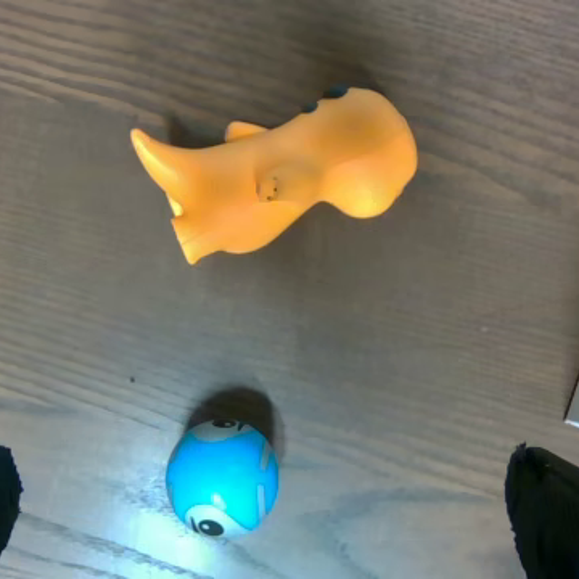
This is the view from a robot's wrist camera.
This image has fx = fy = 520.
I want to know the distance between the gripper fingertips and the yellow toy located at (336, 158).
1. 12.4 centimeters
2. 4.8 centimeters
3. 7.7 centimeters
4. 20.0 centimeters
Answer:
4
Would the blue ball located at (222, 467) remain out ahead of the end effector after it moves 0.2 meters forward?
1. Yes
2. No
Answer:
2
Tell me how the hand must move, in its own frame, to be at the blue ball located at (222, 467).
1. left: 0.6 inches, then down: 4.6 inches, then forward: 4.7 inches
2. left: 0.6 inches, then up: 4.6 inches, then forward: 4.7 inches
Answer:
1
